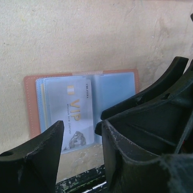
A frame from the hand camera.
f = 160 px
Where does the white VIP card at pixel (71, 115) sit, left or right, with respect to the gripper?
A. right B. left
B
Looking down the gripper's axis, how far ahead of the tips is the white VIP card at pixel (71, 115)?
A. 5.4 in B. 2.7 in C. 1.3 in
C
